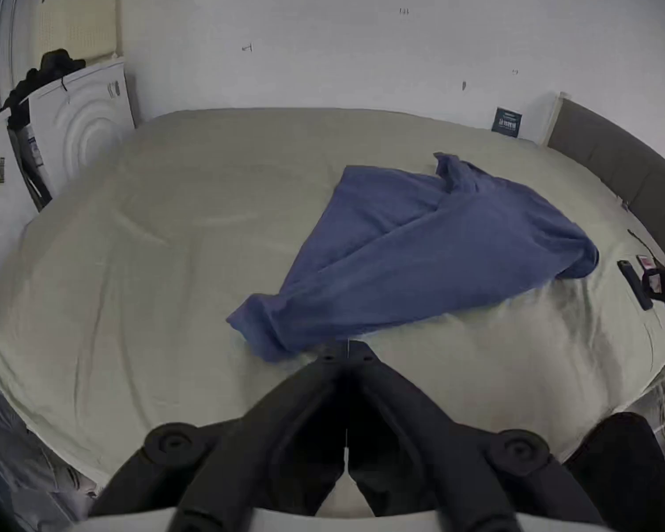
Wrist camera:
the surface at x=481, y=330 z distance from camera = 25.5 centimetres
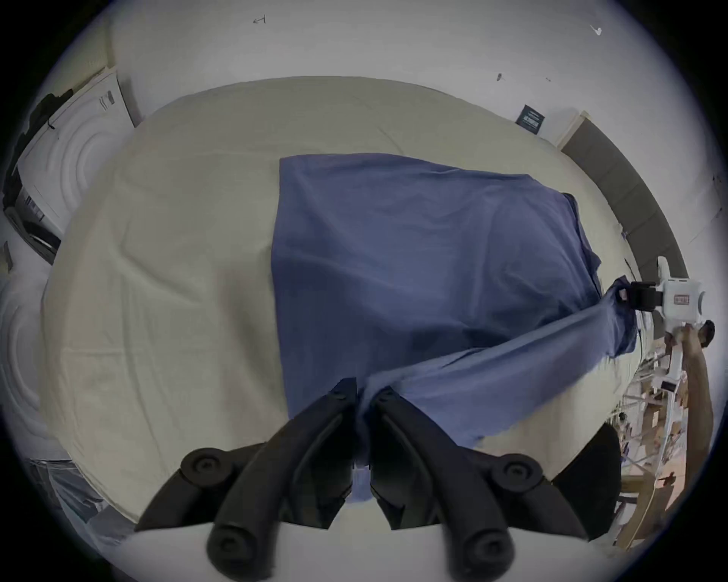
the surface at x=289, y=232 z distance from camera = 19.7 centimetres
